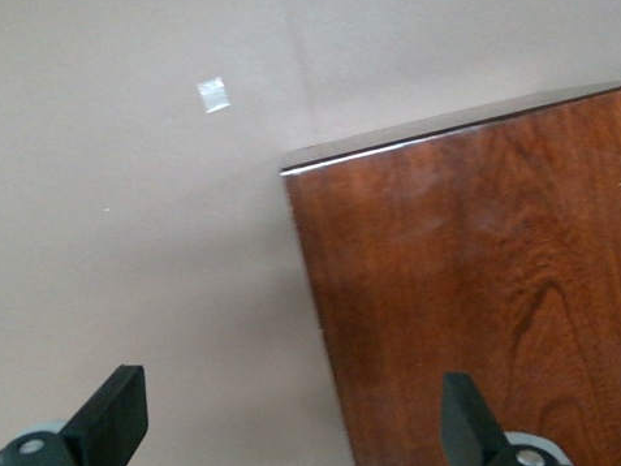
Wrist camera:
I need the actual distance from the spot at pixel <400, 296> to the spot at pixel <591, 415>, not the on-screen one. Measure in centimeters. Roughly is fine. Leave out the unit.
17
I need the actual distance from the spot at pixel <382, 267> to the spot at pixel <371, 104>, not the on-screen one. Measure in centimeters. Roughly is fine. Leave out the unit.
24
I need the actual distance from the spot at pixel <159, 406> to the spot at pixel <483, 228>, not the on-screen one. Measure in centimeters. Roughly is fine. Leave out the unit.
43
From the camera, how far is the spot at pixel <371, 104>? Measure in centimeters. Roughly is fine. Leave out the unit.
52
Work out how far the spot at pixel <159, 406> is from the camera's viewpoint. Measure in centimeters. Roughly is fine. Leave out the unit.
57
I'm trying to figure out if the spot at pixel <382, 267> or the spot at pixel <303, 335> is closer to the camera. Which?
spot at pixel <382, 267>
